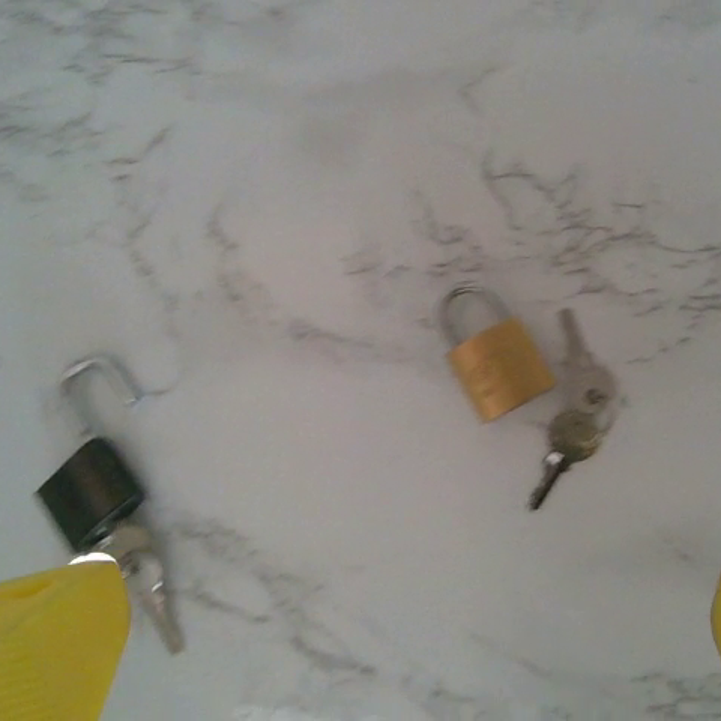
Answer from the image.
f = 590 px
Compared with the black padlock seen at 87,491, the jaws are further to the right in the image.
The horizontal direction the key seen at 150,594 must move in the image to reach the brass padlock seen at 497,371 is right.
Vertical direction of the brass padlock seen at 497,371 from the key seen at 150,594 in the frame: up
